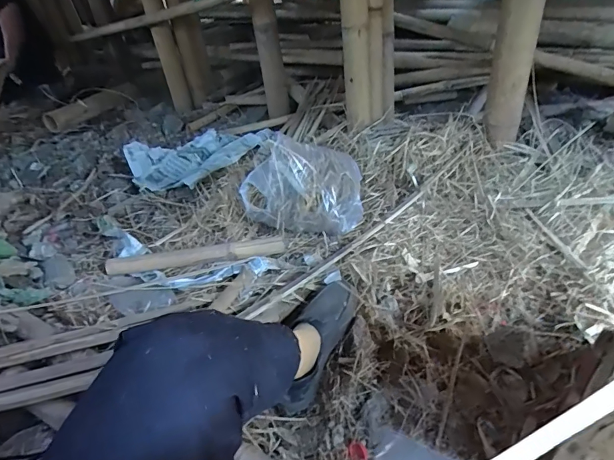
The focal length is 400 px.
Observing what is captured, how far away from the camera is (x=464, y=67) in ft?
5.029

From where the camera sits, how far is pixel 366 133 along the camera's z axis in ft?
4.336

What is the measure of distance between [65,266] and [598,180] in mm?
1377

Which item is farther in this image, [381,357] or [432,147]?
[432,147]

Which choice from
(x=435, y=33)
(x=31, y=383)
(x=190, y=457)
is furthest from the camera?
(x=435, y=33)

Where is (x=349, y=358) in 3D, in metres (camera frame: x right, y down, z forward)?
(0.081, 0.246, 0.765)

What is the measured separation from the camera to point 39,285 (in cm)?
94.5

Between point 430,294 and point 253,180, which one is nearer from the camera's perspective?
point 430,294

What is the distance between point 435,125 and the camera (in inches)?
48.17

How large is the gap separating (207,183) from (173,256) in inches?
13.61

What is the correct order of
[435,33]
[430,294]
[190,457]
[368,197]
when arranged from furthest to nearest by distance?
1. [435,33]
2. [368,197]
3. [430,294]
4. [190,457]

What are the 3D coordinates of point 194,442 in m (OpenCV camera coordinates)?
(-0.086, 0.162, 0.305)

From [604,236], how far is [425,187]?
420 millimetres

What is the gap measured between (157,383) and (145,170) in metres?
1.223

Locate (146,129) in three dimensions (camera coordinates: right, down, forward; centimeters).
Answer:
(-70.8, -44.3, 176.6)

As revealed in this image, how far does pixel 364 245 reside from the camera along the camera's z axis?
0.935 meters

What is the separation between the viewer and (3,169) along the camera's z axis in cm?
145.9

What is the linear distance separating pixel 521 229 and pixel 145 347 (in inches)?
35.76

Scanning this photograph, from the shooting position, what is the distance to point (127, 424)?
293 mm

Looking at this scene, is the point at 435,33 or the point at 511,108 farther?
the point at 435,33

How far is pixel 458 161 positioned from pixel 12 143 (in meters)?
1.760

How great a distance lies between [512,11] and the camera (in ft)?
3.329

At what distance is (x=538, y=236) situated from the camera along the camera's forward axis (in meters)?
0.931
